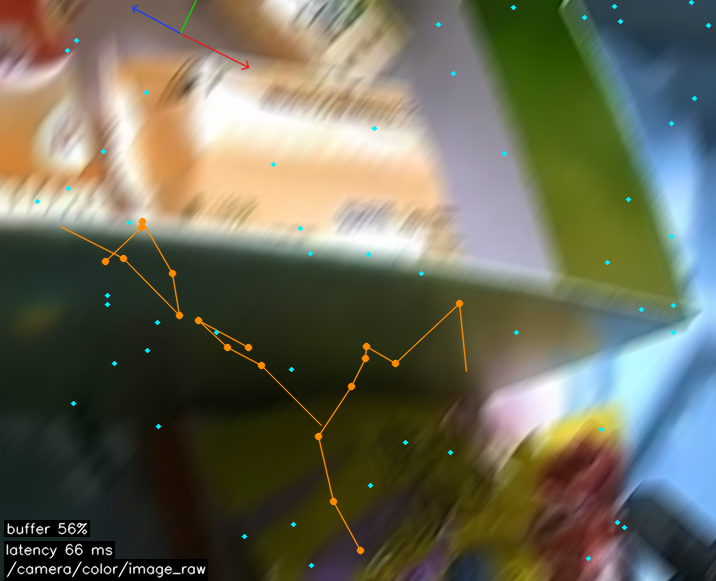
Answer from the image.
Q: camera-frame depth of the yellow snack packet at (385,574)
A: 114mm.
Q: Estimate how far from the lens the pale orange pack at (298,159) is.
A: 138mm.
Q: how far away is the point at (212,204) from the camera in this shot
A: 124mm.
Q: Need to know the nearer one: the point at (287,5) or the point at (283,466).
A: The point at (283,466).
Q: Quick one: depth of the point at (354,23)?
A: 200mm.
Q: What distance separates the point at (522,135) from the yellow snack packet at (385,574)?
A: 137mm.
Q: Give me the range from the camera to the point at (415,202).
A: 151mm.
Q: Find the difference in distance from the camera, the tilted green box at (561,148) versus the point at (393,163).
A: 33mm.
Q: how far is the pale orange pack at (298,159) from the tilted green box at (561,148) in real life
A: 86mm.
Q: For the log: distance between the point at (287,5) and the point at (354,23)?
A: 27mm.
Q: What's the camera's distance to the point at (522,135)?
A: 197mm.
